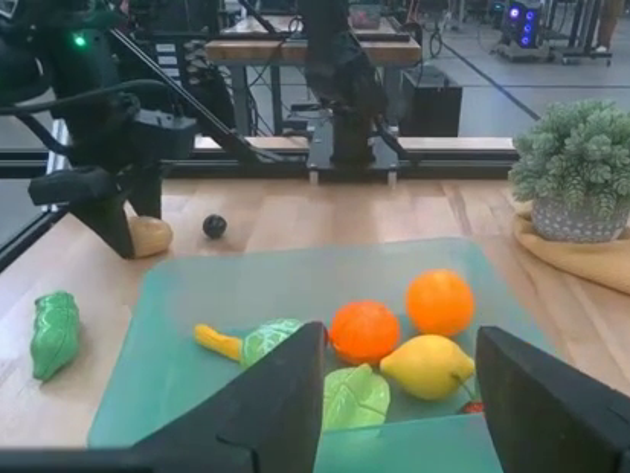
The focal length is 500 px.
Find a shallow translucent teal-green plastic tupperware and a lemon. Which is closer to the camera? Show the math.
Shallow translucent teal-green plastic tupperware: at (426, 452), depth ~ 25.9 cm
Lemon: at (429, 365), depth ~ 32.6 cm
Depths: 25.9 < 32.6
Closer: shallow translucent teal-green plastic tupperware
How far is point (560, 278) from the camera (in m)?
0.480
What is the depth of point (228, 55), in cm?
176.9
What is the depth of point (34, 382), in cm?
35.7
